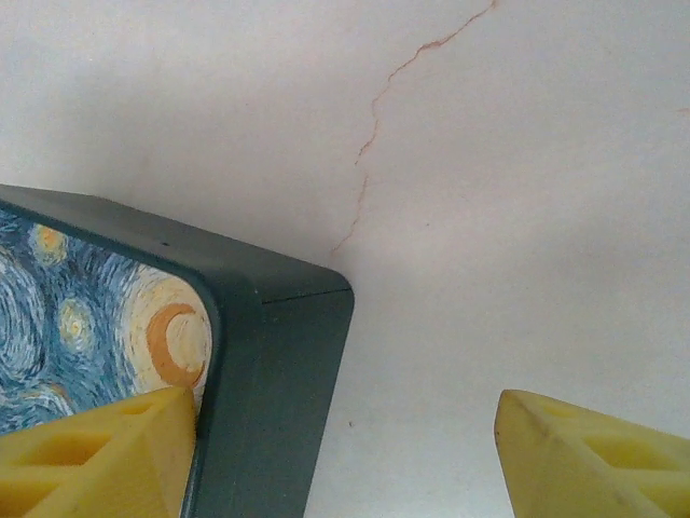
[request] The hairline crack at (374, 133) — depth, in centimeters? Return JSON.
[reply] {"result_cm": 15.5}
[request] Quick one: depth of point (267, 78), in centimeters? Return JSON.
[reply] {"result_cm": 17.6}
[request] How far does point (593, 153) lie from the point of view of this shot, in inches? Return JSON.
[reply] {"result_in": 4.9}
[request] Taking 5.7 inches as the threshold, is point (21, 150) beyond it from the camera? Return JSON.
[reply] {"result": true}
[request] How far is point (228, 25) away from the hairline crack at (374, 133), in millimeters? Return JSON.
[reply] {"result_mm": 90}
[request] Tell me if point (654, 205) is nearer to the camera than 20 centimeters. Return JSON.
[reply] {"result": true}
